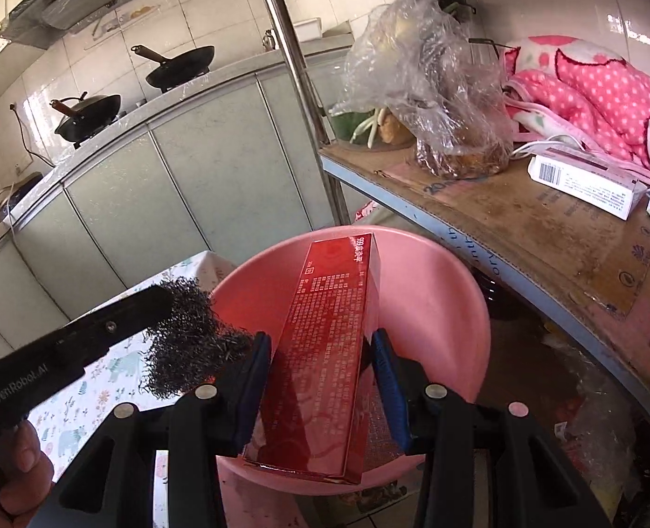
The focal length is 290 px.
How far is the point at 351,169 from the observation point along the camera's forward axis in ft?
1.368

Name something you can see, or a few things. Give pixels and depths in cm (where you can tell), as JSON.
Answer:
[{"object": "cardboard-lined shelf", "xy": [553, 245], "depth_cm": 17.2}, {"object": "pink blanket", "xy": [609, 91]}, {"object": "pink plastic bin", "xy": [441, 310], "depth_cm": 23.8}, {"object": "long red carton", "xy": [334, 329], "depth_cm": 12.2}, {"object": "plastic bag", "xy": [432, 96], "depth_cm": 23.9}]

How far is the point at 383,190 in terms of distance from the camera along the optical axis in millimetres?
356

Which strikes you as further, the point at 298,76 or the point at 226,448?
the point at 298,76

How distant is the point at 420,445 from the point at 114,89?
1700 mm

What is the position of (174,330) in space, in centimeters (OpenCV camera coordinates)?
(-8.1, 3.6, 13.7)

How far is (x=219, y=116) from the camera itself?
2.677ft

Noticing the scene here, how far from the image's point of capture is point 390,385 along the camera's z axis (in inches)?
3.47

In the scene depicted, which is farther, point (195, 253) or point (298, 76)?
point (195, 253)

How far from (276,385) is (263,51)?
5.253ft

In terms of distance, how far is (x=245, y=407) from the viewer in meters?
0.078

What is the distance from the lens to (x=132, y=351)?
0.275 meters

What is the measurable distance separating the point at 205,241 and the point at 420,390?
1.056m

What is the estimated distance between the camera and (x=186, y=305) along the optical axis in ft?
0.468

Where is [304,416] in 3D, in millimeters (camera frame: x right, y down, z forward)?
(-7, 55, 93)

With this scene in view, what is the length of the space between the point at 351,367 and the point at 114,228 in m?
1.080

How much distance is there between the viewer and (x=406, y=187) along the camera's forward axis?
0.313 metres

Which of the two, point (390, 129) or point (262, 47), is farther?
point (262, 47)
